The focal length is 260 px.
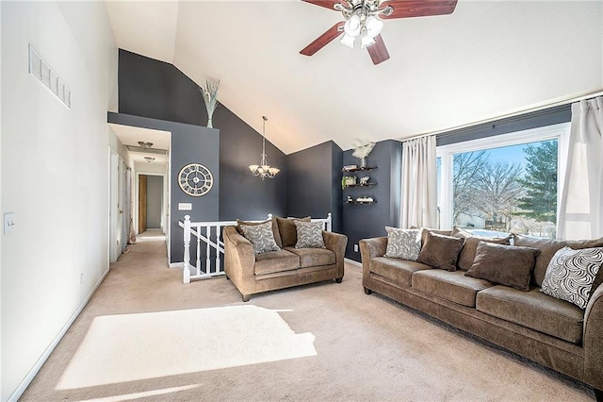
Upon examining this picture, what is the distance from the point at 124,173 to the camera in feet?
20.5

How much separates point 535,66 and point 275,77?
3.42m

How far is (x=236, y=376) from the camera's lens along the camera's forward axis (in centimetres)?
185

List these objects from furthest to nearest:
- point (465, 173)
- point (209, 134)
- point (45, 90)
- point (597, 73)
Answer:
point (209, 134), point (465, 173), point (597, 73), point (45, 90)

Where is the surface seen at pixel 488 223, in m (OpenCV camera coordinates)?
(2.58, 0.31, 3.63)

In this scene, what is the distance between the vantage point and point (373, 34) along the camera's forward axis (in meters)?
2.01

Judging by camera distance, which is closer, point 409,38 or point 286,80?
point 409,38

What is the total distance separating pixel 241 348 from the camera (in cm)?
219

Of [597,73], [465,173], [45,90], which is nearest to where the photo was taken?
[45,90]

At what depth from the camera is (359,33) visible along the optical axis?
79.7 inches

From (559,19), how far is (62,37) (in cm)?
425

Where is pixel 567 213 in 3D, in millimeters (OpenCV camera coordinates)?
(2754, 132, 2725)

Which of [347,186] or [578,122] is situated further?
[347,186]

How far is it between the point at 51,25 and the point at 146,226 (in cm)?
963

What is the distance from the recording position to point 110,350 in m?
2.13

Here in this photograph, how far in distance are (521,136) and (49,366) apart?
16.8ft

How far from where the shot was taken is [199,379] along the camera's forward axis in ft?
5.91

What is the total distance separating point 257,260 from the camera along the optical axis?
3342 mm

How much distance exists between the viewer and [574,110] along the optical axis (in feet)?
8.83

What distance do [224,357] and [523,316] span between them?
7.58 feet

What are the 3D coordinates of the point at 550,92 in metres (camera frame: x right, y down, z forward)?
(2.58, -1.12, 2.72)

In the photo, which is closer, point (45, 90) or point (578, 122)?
point (45, 90)

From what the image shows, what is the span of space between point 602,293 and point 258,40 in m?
4.47
